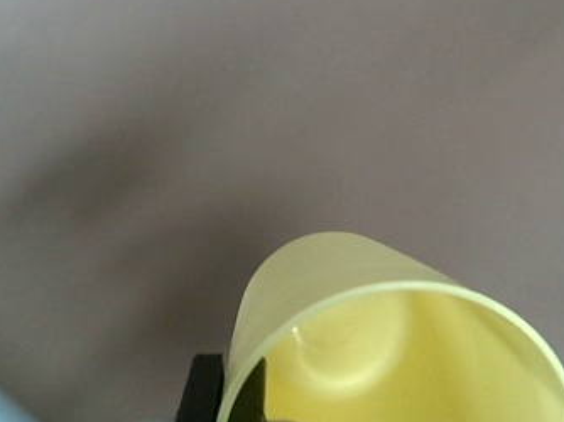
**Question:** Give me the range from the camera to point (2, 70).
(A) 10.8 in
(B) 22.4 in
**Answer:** A

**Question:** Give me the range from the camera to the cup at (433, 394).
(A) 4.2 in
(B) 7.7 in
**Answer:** B

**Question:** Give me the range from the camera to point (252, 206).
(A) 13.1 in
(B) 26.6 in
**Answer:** A

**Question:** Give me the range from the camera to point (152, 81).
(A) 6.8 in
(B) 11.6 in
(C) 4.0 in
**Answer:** B

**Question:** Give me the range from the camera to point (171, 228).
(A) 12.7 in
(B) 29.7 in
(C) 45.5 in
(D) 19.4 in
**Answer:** A

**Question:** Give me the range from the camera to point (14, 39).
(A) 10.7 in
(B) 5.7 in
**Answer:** A

